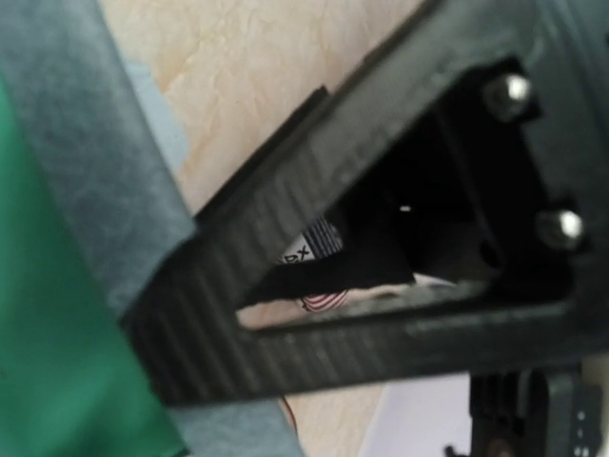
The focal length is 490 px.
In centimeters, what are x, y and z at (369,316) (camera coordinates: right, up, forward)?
(1.0, -1.2, 6.7)

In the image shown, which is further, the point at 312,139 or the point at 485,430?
the point at 485,430

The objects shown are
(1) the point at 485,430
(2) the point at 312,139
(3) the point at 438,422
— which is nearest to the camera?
(2) the point at 312,139

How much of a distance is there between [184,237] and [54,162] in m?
0.021

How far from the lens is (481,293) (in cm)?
7.2

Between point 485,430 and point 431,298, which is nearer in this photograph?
point 431,298

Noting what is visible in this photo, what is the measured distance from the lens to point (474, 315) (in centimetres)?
6.5

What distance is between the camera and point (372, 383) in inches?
2.57

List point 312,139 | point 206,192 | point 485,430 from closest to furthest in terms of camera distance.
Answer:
point 312,139
point 485,430
point 206,192

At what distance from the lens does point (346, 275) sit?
14.8cm

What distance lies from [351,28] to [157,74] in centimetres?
25.0

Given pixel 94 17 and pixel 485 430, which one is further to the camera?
pixel 485 430

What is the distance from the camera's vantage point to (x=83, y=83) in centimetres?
6.1

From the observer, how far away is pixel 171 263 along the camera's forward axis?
64 millimetres

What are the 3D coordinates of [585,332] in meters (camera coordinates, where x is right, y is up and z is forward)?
(0.042, -0.015, 0.065)

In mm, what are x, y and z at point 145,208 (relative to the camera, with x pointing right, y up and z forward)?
(-21, 3, 64)

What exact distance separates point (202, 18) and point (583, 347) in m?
0.293

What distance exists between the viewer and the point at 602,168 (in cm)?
6.1

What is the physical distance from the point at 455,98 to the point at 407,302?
0.032m

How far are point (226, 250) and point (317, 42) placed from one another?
15.01 inches

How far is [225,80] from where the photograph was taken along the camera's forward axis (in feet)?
1.049

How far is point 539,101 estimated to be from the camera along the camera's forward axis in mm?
60
